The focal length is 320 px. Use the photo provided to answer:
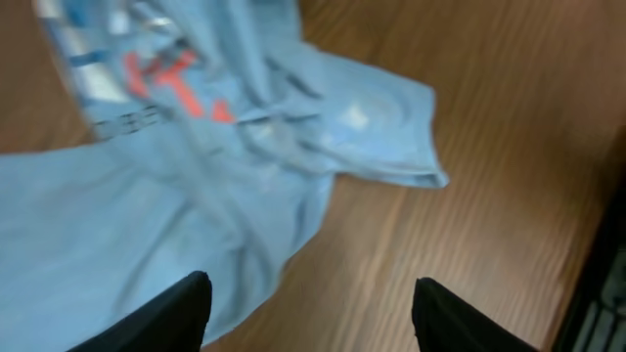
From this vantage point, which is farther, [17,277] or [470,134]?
[470,134]

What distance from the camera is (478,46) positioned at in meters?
0.32

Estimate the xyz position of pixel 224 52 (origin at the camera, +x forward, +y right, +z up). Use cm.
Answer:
(28.4, -8.0, 11.2)

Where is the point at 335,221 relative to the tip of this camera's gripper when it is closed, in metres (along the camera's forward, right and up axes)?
(0.190, 0.020, -0.006)

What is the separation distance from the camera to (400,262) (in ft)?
0.95

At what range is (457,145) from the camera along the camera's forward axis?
309 millimetres

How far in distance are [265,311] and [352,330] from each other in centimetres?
7.8

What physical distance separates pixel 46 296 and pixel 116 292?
5.1cm

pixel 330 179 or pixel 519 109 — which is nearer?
pixel 330 179

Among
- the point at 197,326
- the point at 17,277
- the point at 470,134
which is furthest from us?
the point at 470,134

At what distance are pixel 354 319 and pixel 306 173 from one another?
136mm

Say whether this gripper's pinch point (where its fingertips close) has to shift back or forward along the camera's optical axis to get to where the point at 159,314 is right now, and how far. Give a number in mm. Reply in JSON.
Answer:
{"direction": "back", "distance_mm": 29}

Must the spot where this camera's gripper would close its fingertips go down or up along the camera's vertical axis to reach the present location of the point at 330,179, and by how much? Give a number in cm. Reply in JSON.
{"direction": "up", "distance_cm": 3.2}

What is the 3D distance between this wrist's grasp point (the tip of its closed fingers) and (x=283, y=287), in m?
0.19

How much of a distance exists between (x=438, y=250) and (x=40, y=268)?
336 millimetres

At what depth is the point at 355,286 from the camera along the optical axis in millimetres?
283

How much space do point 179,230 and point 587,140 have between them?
41.4 centimetres

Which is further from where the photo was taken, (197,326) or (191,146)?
(191,146)

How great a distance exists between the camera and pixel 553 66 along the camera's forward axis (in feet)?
1.09

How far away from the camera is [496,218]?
308 mm

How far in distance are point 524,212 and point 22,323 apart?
447mm

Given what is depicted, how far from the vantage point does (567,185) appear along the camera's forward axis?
0.32 meters

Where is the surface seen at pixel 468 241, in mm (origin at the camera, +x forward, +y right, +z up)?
(302, 147, -61)

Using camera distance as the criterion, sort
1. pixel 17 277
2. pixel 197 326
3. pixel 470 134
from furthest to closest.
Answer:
pixel 470 134 > pixel 17 277 > pixel 197 326

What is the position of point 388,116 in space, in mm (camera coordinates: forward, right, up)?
(301, 71, 57)

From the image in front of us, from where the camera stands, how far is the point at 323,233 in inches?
11.14

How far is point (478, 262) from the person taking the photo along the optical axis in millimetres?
302
